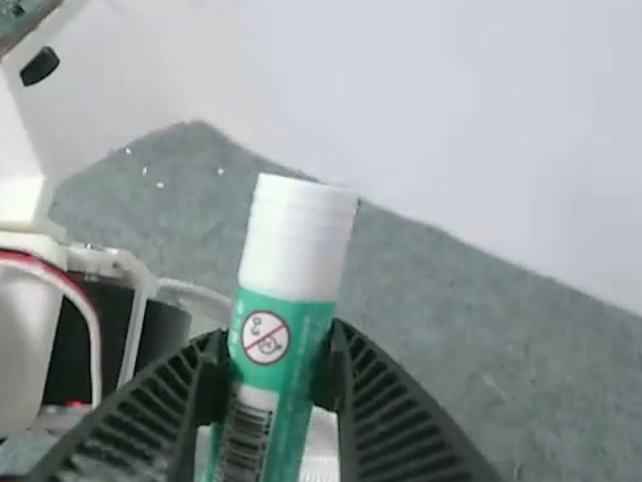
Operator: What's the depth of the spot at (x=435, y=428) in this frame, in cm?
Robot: 10 centimetres
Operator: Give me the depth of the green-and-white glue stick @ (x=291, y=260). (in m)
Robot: 0.12 metres
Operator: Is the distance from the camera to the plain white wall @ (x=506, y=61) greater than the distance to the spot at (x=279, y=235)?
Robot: Yes
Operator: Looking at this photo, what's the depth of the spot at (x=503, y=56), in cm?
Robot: 44 centimetres
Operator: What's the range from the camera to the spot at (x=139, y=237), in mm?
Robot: 609 millimetres
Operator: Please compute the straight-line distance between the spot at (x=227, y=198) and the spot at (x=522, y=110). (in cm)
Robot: 33 centimetres
